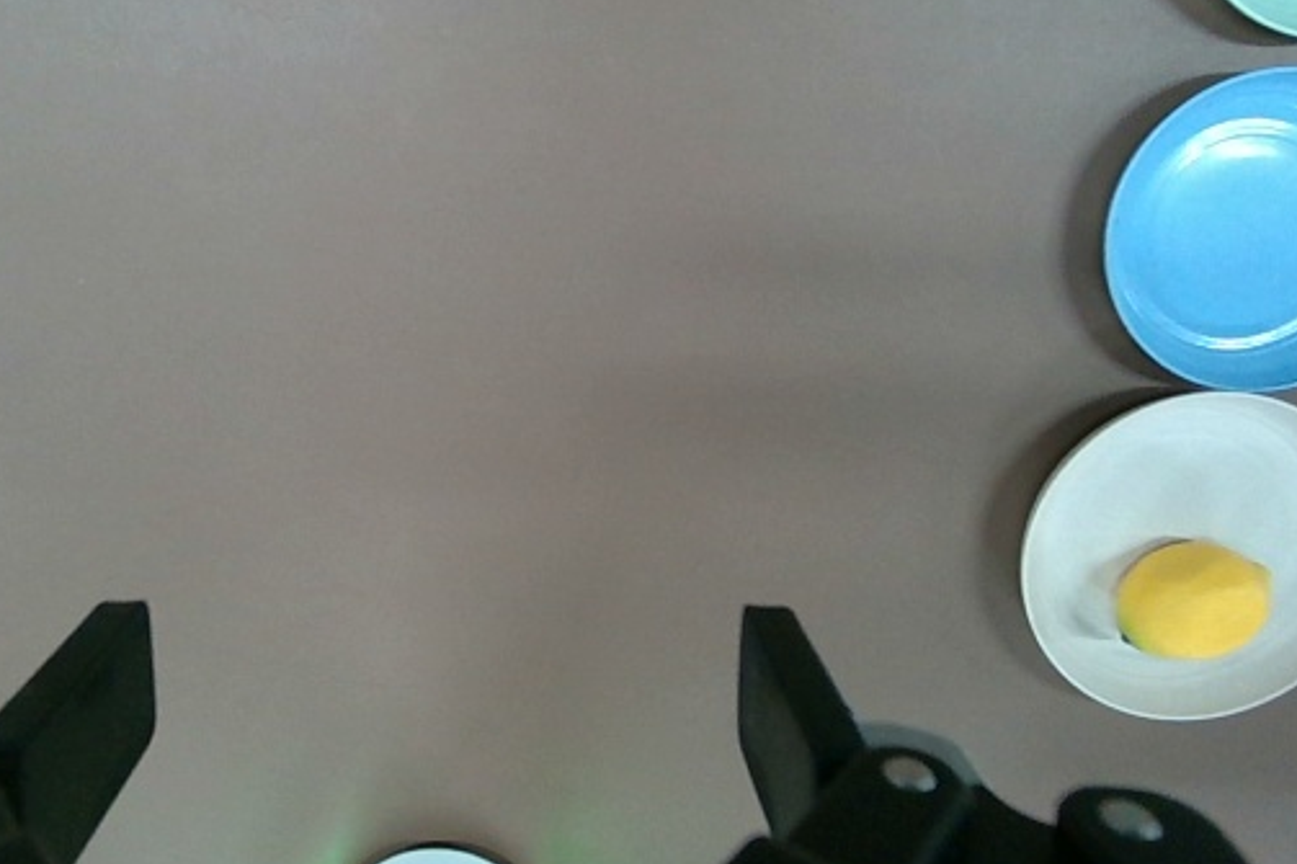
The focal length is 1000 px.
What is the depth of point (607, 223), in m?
0.629
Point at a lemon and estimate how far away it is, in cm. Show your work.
Pixel: (1189, 602)
Endpoints: (1193, 542), (1193, 656)
Size in the image = 656 - 542 = 114 px
Actual size ≈ 7.0 cm
Distance = focal length * actual size / size in the image = 1000 * 7.0 / 114 = 61.4 cm
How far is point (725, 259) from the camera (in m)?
0.632
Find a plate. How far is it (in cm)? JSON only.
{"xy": [1226, 468], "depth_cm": 64.4}
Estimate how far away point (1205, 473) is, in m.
0.645
